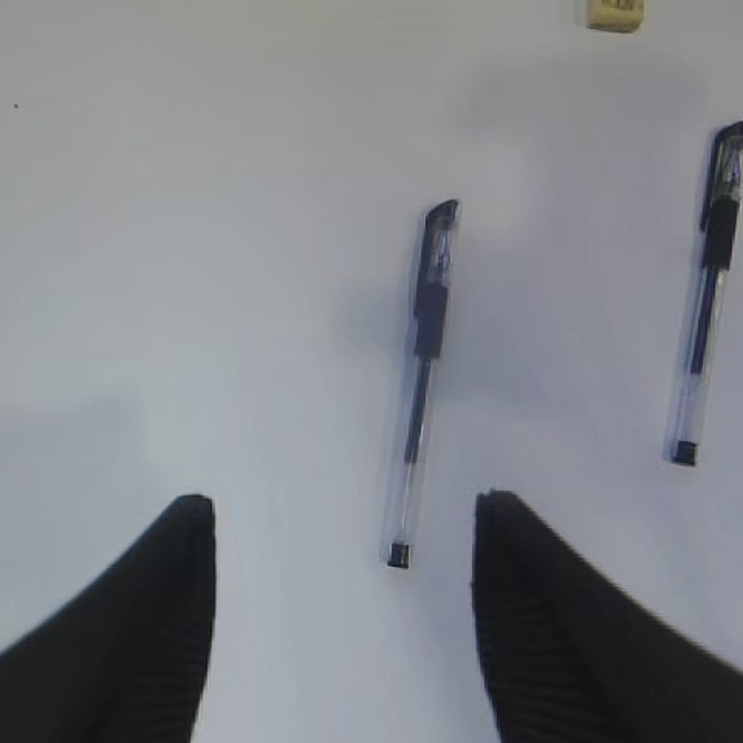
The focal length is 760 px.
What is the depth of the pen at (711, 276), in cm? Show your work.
Real span ≈ 14.8 cm
Edge pixels: (684, 465), (733, 124)
Span in pixels = sqrt((733 - 684)^2 + (465 - 124)^2) = 345 px
Distance from the camera = focal length * real span / span in pixels = 760 * 14.8 / 345 = 32.6 cm
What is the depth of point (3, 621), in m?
0.290
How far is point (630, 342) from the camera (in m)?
0.315
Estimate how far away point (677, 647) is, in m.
0.077
